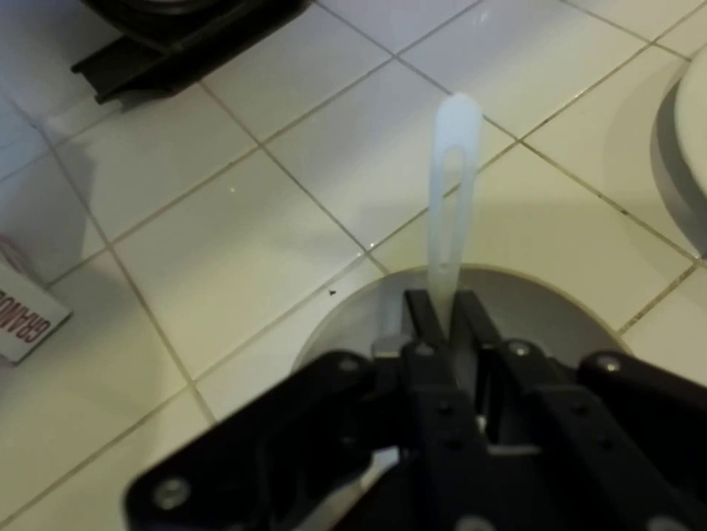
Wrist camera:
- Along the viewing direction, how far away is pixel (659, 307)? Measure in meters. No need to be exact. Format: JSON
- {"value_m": 0.25}
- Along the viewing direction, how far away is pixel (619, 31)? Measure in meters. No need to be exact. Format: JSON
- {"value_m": 0.35}
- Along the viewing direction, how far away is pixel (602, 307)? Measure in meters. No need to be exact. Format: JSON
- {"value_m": 0.25}
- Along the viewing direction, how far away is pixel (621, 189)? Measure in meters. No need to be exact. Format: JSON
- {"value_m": 0.29}
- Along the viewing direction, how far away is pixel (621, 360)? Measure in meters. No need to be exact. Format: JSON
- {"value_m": 0.12}
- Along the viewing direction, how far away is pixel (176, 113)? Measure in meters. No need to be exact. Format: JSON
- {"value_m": 0.38}
